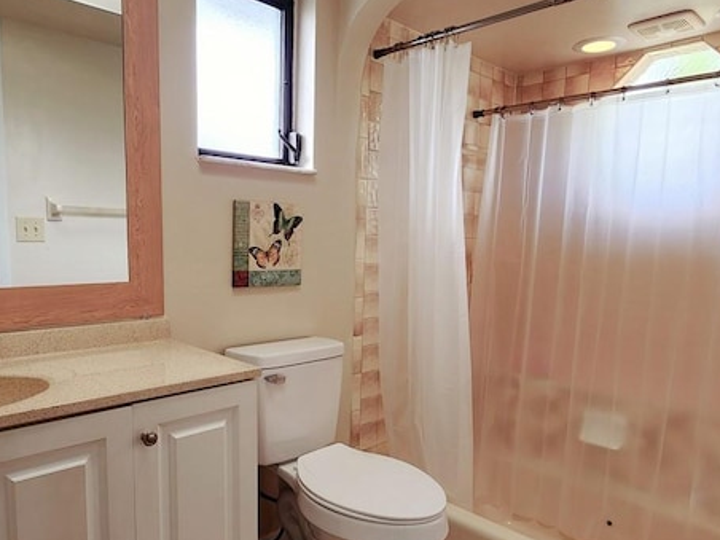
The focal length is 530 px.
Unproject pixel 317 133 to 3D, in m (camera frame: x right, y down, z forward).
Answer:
(-0.17, -0.52, 2.03)

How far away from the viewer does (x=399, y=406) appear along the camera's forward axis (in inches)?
87.0

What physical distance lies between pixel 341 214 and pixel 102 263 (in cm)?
95

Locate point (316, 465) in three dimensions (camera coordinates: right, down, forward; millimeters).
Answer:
(-142, 626, 1649)

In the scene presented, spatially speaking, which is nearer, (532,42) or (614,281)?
(614,281)

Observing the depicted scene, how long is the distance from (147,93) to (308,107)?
2.10ft

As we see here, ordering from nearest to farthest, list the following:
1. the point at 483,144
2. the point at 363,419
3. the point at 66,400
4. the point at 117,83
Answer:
the point at 66,400, the point at 117,83, the point at 363,419, the point at 483,144

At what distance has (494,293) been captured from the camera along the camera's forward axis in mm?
2353

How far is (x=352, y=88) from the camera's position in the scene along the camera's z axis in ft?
6.94

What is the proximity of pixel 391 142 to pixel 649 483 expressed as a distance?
62.7 inches

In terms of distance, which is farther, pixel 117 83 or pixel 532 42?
pixel 532 42

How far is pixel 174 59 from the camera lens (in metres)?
1.63

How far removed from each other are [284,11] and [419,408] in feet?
5.35

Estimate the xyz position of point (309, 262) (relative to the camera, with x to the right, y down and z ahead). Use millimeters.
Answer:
(-199, -29, 2047)

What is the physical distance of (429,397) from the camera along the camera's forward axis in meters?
2.08

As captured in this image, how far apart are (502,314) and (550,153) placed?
0.69m

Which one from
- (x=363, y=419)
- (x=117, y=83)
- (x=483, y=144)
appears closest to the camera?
(x=117, y=83)

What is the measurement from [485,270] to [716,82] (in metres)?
1.03

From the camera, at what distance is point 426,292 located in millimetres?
2065

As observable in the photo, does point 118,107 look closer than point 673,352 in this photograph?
Yes

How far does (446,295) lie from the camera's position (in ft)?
6.63

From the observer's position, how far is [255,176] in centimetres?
186

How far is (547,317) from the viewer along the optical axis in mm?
2208
